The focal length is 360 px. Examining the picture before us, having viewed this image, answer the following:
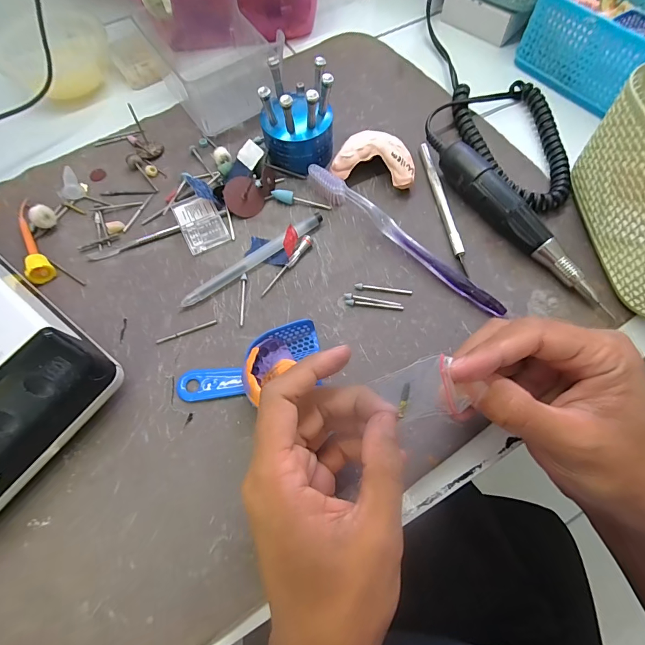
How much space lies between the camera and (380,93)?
1.167 feet

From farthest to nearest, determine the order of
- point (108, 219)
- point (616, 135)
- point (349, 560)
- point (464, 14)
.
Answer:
1. point (464, 14)
2. point (108, 219)
3. point (616, 135)
4. point (349, 560)

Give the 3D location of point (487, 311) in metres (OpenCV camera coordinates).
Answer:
(0.117, -0.008, 0.258)

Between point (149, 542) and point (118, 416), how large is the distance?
0.080 m

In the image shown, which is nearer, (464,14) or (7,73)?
(7,73)

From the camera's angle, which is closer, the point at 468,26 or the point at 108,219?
the point at 108,219

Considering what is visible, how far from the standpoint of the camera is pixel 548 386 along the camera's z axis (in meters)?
0.205

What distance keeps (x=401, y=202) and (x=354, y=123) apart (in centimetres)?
10.0

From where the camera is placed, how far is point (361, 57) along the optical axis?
0.377 metres

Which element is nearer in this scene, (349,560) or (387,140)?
(349,560)

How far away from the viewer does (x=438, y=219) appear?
296mm

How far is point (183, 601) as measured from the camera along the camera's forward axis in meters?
0.198

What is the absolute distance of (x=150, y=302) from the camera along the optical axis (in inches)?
10.74

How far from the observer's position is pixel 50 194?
304 millimetres

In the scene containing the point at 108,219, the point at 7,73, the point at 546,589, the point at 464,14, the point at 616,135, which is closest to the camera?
the point at 616,135

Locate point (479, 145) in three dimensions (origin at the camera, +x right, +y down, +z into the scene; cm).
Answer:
(13.5, -15.3, 31.3)

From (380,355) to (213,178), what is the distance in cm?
20.8

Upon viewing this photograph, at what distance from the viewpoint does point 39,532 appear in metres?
0.213

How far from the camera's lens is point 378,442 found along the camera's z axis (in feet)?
0.568

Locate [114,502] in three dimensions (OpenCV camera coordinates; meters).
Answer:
(-0.125, 0.108, 0.219)

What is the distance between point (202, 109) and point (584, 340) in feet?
1.059

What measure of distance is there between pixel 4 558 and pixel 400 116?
1.439 feet

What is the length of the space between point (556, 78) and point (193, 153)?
34.8 cm
